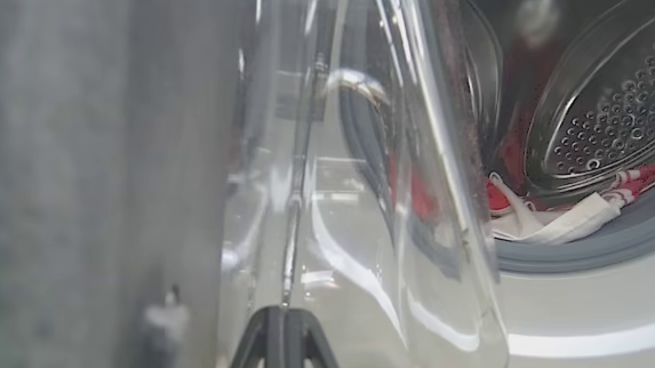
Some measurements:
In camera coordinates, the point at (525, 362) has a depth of 49.9 cm.
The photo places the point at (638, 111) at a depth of 46.5 cm.
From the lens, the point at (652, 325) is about 47.0 cm away.
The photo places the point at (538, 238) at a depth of 48.5 cm.
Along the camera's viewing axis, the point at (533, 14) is 46.7 cm out.
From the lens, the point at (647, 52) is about 44.8 cm away.
